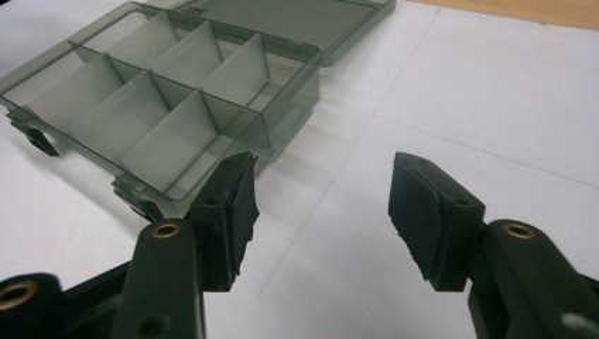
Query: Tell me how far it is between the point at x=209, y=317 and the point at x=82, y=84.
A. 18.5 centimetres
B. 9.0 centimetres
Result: A
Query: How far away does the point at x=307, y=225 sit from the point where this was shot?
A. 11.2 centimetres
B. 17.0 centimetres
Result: B
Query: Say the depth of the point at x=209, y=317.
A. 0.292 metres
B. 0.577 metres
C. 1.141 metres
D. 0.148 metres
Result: D
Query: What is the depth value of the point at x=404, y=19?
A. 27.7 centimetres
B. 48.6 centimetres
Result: A
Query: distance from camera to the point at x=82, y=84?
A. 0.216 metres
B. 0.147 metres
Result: A
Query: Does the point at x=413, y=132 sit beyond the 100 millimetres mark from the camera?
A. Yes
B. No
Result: A
